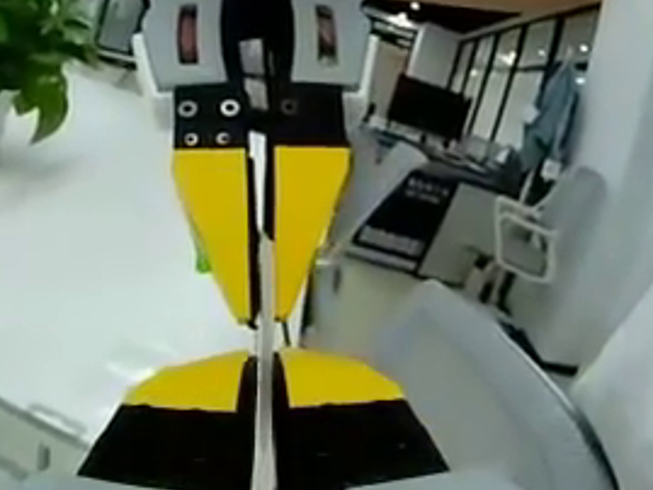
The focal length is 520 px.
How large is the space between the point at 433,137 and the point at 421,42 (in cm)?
224.3

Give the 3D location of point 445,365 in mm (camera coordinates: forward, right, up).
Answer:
(317, 76, -79)

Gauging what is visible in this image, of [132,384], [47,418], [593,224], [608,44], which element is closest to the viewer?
[47,418]

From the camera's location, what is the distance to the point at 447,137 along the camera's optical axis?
3.456 metres

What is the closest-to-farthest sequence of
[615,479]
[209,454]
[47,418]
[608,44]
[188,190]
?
[209,454] < [188,190] < [615,479] < [47,418] < [608,44]

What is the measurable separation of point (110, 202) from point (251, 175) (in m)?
0.632

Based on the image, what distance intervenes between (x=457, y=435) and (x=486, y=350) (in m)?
0.058

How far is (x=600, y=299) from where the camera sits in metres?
2.016

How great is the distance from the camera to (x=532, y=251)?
2.474 metres

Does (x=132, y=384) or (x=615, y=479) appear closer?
(x=615, y=479)

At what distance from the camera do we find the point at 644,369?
18.5cm

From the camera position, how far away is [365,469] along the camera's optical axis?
0.239 feet

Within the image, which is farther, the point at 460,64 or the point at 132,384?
the point at 460,64

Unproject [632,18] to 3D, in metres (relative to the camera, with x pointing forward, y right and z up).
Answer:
(2.190, 1.687, 1.076)

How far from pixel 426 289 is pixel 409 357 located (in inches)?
2.16

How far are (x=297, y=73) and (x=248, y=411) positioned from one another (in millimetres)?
97

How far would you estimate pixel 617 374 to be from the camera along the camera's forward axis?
206 millimetres

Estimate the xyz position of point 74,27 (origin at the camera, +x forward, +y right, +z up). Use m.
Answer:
(0.575, -0.335, 0.279)

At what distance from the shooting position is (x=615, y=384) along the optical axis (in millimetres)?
204

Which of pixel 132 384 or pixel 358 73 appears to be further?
pixel 132 384

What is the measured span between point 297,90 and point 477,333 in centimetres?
23.0

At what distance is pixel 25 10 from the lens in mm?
499

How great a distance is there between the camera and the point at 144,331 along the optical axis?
1.447 ft
